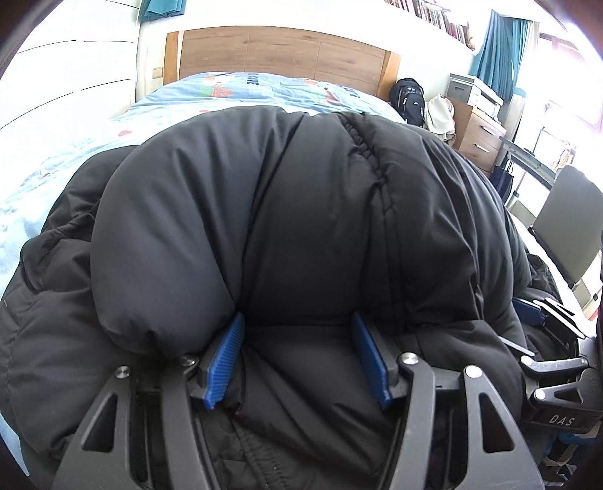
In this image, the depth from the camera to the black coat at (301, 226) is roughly 10 cm.
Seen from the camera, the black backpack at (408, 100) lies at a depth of 112 cm.
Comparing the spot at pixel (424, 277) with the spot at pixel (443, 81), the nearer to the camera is the spot at pixel (424, 277).
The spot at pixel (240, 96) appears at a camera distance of 84 cm.
